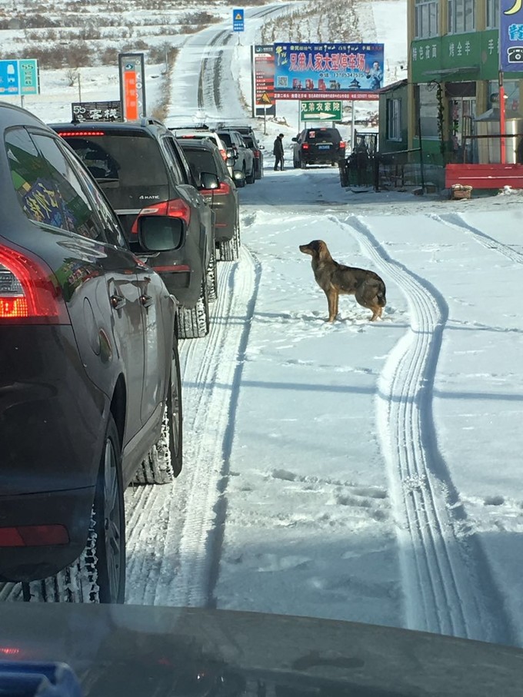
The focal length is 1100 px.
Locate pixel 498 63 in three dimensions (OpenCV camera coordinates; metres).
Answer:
(7.21, -8.68, 33.44)

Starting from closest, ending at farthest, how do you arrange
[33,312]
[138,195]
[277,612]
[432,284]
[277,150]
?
[33,312] → [277,612] → [138,195] → [432,284] → [277,150]

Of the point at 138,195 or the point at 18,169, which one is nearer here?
the point at 18,169

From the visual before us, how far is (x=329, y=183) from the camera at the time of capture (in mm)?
38219

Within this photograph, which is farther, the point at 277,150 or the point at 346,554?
the point at 277,150

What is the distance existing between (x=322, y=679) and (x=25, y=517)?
136 centimetres

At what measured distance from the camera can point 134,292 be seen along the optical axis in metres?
4.20

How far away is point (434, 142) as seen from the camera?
3872 centimetres

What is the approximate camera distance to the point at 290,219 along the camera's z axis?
21.9 m

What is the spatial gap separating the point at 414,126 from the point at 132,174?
3345cm

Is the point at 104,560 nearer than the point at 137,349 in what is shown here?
Yes

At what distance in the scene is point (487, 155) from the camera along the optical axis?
3209 centimetres

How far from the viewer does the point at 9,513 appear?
2.88 metres

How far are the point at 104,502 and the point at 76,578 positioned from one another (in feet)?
0.76

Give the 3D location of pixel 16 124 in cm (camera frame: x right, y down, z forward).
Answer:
(-83, -76, 373)

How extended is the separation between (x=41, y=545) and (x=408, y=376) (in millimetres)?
5065

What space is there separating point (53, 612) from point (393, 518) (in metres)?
2.90

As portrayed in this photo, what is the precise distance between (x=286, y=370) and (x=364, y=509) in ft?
10.7

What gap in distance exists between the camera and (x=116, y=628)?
196 cm

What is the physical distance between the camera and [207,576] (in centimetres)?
412

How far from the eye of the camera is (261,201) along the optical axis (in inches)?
1126

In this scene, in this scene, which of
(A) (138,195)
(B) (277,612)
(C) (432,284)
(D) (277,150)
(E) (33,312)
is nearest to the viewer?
(E) (33,312)

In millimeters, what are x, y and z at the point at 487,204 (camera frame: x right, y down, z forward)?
(5103, -3269, 24859)
